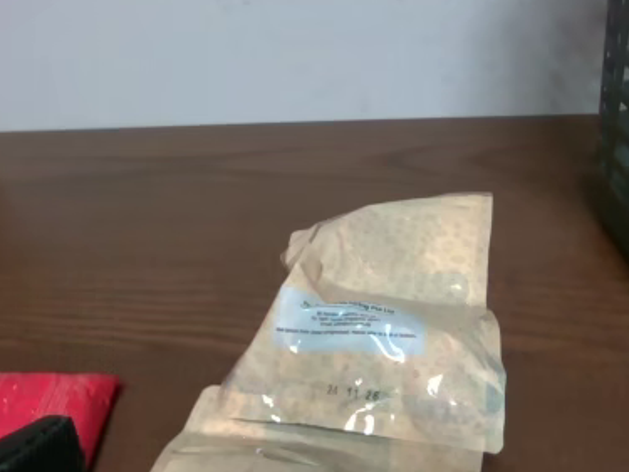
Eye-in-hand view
[INFO] point (135, 44) to point (415, 388) depth separation: 350 millimetres
[INFO] point (512, 123) minus point (623, 126) depth: 223 millimetres
[INFO] point (624, 172) camera depth: 350 millimetres
